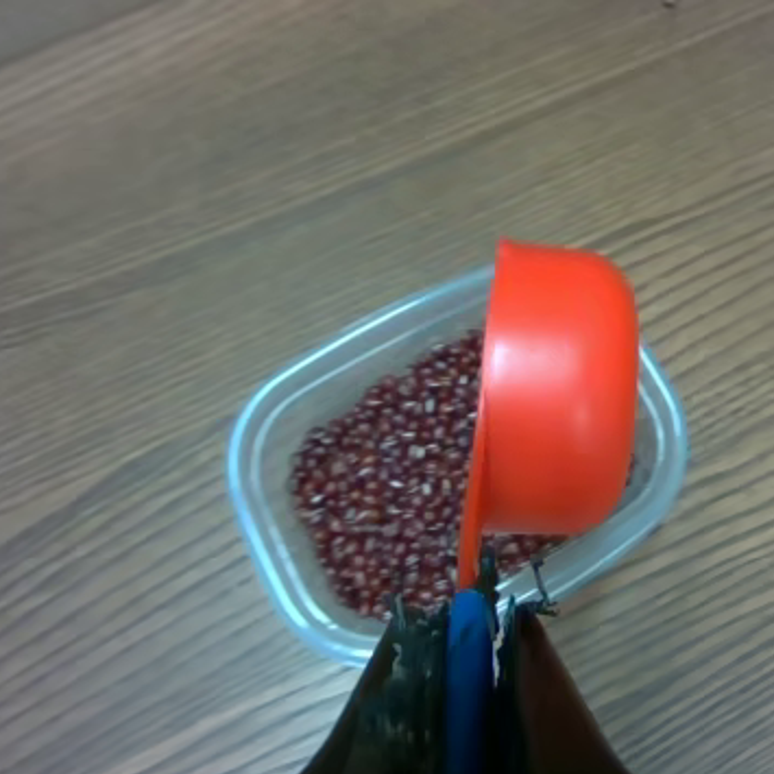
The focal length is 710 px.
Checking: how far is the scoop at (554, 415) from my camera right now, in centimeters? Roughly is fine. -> 12 cm.
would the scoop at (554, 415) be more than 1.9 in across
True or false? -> False.
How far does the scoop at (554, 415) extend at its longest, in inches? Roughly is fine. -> 2 in.
